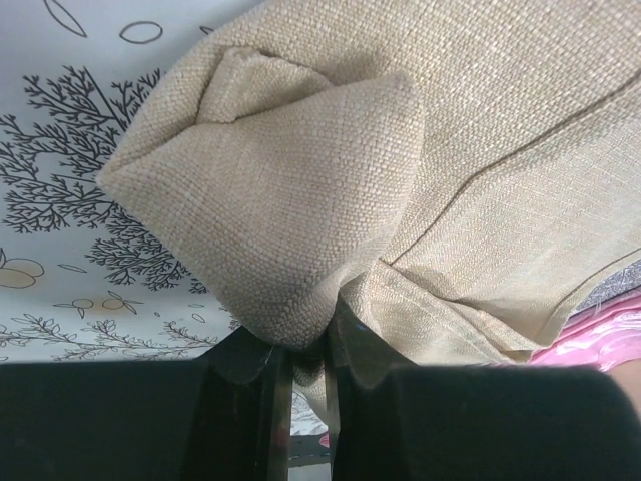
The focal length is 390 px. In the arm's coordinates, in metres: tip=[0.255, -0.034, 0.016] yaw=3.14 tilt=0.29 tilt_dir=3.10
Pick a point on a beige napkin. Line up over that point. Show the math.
Beige napkin: pixel (431, 159)
Going straight down, the gripper lands at: (306, 283)
Offset right in the image ≈ 0.038 m
Offset up in the image ≈ 0.054 m
Image right, in the arm's axes = (cos(yaw), sin(yaw)) = (cos(3.14), sin(3.14)) = (-1.000, 0.002)
Image up, in the arm's axes = (-sin(yaw), cos(yaw)) = (-0.002, -1.000)
Move = offset right × image right + offset up × image up = 0.038 × (-1.000, 0.002) + 0.054 × (-0.002, -1.000) = (-0.038, -0.054) m
Target = tip + move = (0.255, -0.034) + (-0.038, -0.054) = (0.217, -0.088) m
Length of the move = √((-0.038)² + (-0.054)²) = 0.066 m
Lined up to begin with (within 0.02 m)? 0.066 ≥ 0.02, so no
